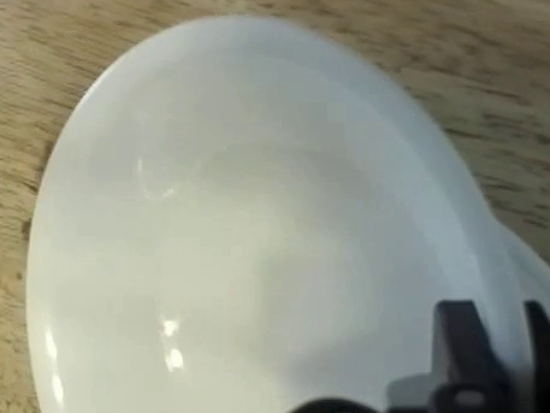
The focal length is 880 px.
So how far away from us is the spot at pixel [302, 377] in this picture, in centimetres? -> 21.3 centimetres.
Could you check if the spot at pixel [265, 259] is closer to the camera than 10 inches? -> Yes.
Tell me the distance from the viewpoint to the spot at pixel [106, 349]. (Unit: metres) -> 0.229 metres.
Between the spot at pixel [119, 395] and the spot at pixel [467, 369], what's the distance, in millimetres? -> 117 millimetres.
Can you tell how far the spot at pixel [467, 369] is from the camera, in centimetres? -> 13.7 centimetres.
